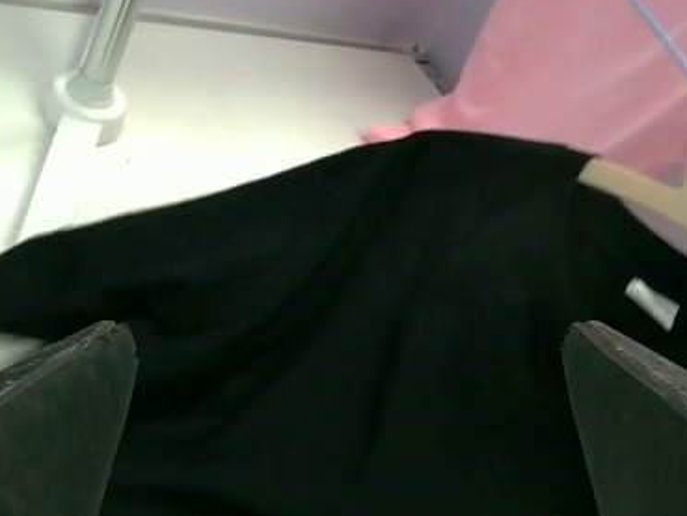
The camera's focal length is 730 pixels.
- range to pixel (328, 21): 88.3cm
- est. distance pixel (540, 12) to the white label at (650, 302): 41.5cm
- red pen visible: nope
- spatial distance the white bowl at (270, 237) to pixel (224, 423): not in frame
